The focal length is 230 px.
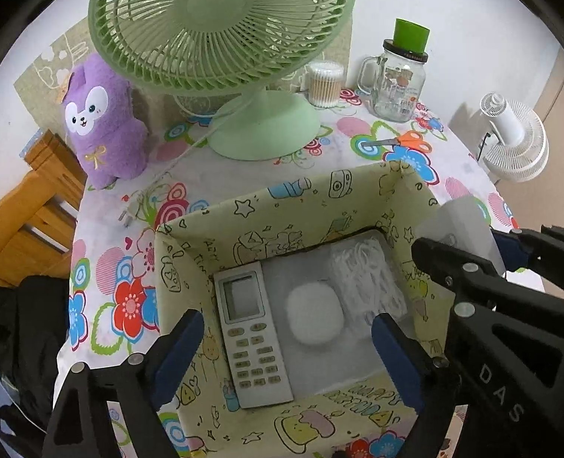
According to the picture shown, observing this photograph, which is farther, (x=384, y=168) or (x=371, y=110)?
(x=371, y=110)

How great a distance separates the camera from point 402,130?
32.1 cm

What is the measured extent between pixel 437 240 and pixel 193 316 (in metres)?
0.126

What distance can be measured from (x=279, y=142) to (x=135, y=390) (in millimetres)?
299

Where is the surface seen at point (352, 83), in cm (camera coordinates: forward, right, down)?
(39.0, 14.4, -30.7)

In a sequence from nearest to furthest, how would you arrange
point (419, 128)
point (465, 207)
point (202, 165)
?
point (465, 207)
point (202, 165)
point (419, 128)

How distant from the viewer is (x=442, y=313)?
133 millimetres

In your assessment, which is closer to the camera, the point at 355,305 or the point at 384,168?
the point at 384,168

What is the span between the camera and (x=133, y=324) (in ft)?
0.647

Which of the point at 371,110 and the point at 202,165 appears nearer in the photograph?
the point at 202,165

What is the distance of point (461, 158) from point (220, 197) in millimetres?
395

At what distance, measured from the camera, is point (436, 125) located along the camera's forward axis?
33.6 cm

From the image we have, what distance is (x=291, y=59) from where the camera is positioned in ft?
0.547

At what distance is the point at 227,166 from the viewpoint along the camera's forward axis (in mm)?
292

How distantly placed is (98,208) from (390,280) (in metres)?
0.414

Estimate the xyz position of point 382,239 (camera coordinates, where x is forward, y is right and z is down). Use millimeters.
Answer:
(202, 94, 9)

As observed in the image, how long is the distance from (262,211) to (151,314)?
0.170 m

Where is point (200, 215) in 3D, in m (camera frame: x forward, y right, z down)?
(0.140, -0.052, -0.010)

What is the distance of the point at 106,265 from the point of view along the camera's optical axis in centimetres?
23.3

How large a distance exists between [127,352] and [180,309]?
147mm

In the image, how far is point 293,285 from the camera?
203 mm

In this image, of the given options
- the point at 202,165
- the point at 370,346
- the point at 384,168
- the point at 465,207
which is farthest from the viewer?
the point at 202,165

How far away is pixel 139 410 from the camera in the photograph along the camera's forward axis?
41 millimetres
